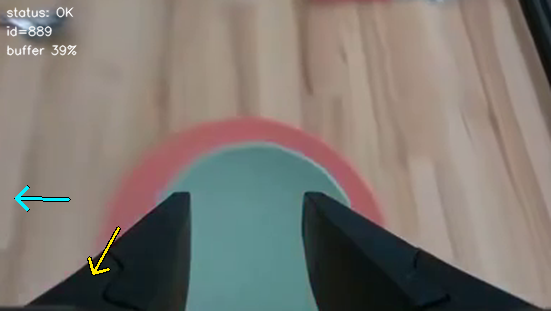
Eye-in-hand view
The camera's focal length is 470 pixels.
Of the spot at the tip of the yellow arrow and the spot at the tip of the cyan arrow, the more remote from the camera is the spot at the tip of the cyan arrow.
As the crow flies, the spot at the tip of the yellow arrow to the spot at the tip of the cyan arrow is 40.7 cm.
